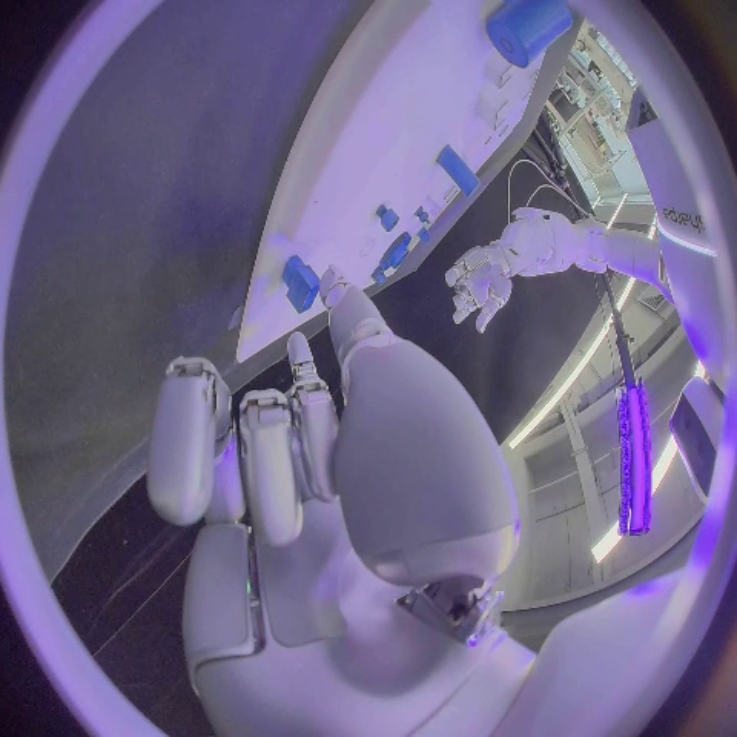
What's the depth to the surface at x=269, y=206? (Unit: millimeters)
About 85 mm from the camera.
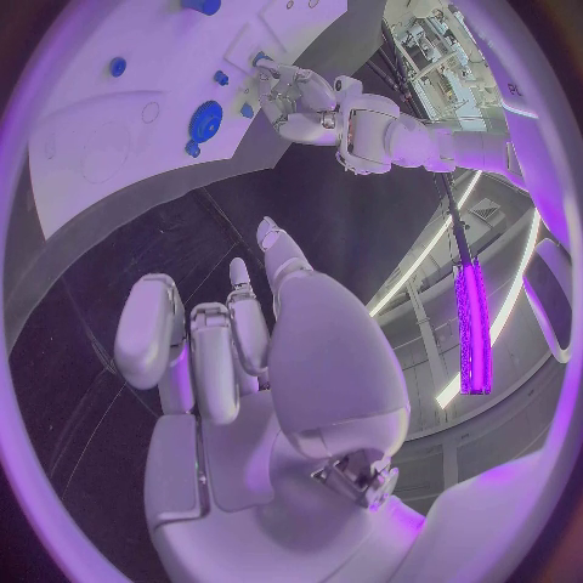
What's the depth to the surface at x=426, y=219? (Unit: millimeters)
About 1052 mm from the camera.
